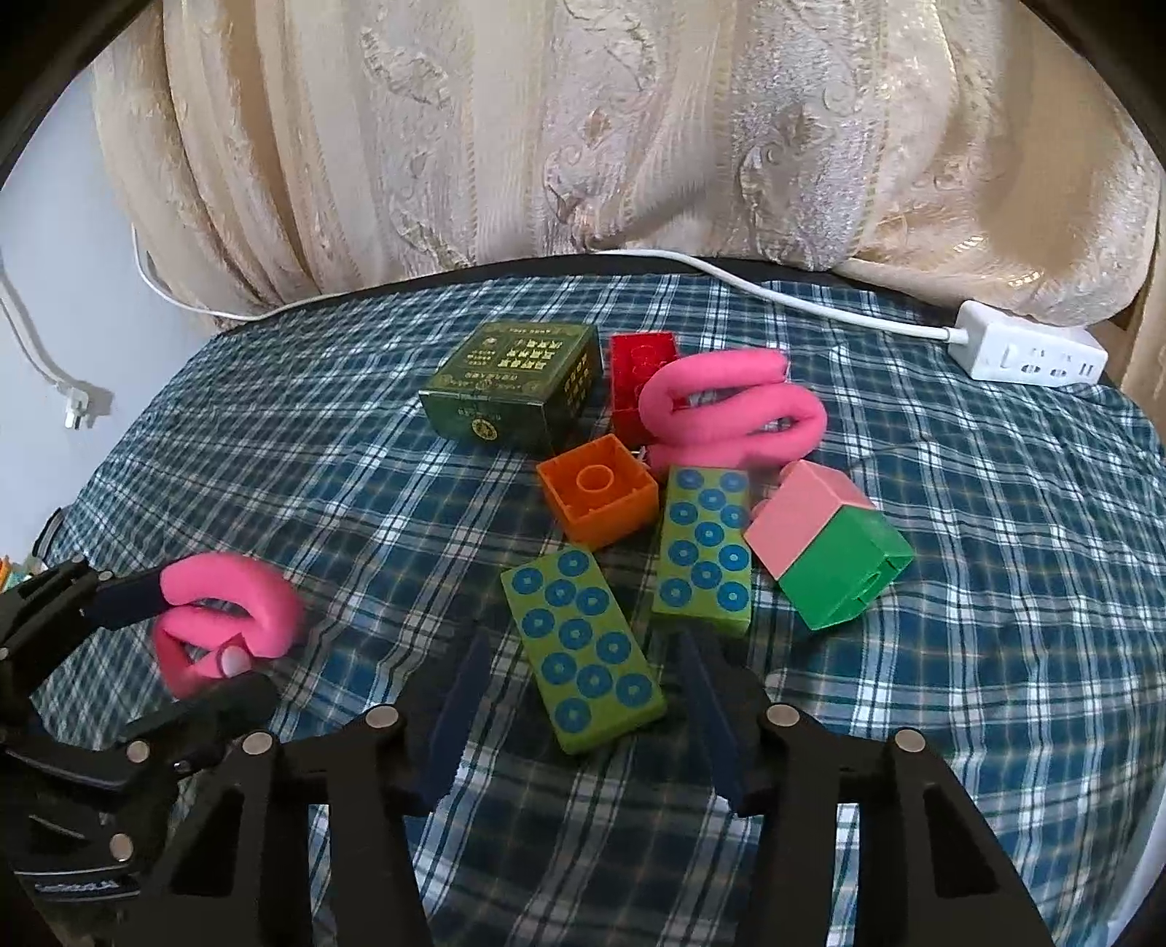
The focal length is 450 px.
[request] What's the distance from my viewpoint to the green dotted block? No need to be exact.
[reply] 12 centimetres
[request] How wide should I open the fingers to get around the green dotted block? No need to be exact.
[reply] 3 centimetres
